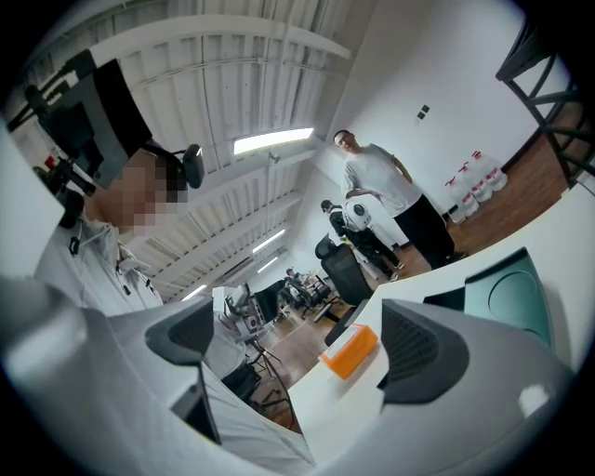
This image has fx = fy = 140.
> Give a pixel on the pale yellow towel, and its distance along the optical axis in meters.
This image doesn't seem to have a pale yellow towel in it.
